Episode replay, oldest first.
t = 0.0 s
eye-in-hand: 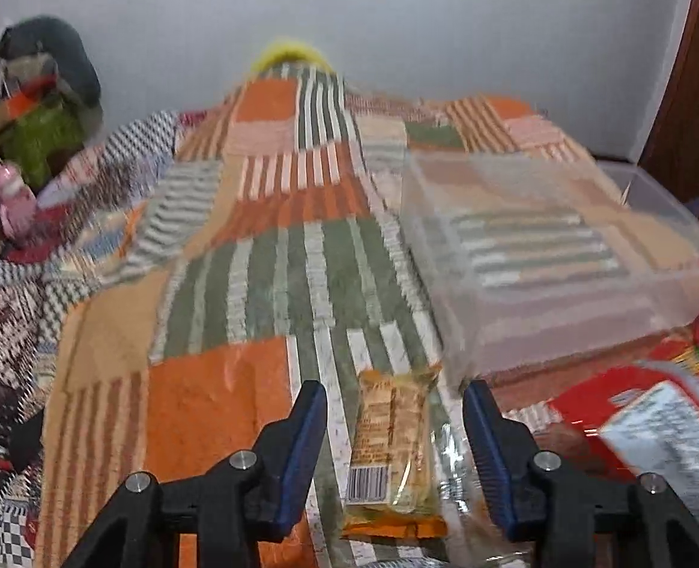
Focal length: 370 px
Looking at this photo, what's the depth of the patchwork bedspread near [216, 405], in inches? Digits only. 8.6
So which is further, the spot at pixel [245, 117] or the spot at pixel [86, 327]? spot at pixel [245, 117]
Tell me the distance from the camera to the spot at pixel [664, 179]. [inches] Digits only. 61.0
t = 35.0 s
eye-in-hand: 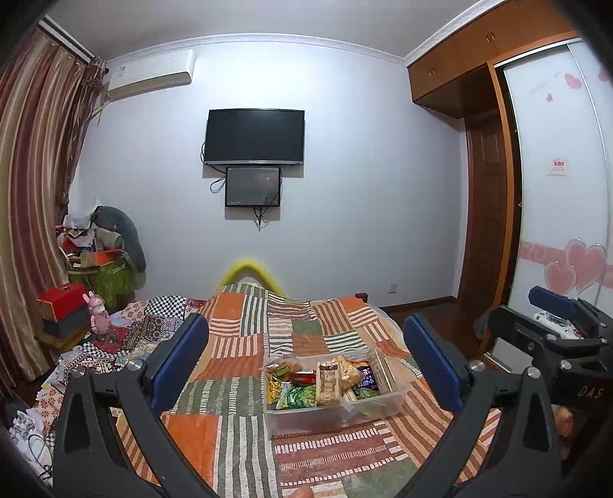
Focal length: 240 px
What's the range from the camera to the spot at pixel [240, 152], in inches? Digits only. 60.9
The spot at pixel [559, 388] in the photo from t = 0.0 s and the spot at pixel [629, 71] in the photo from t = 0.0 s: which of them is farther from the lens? spot at pixel [629, 71] in the photo from t = 0.0 s
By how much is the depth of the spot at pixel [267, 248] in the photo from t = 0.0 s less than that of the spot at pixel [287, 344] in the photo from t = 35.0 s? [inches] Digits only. 16.1
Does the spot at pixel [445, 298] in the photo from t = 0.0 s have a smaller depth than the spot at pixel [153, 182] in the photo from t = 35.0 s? yes
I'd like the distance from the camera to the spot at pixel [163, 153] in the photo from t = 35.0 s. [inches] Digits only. 58.2
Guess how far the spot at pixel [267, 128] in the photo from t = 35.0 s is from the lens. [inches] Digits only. 61.2
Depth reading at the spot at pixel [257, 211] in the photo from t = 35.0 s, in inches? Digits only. 67.4
